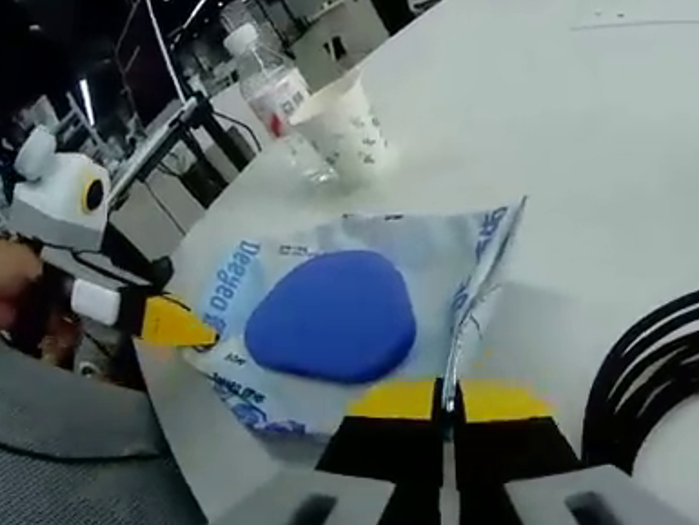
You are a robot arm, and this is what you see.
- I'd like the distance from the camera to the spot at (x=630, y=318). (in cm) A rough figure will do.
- 13 cm.
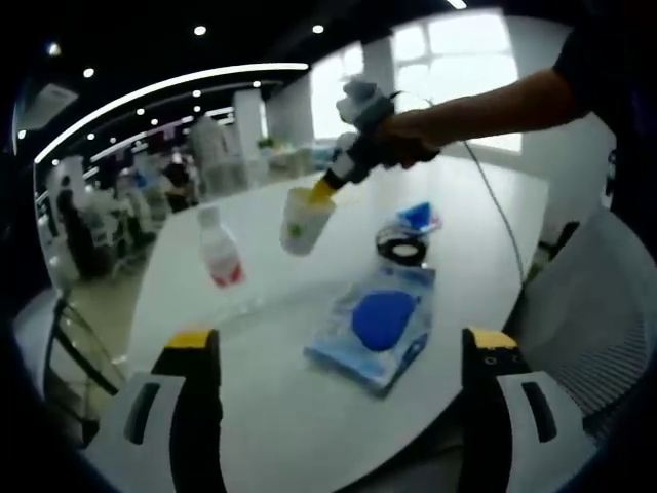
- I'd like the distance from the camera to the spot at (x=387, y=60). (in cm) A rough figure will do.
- 229 cm.
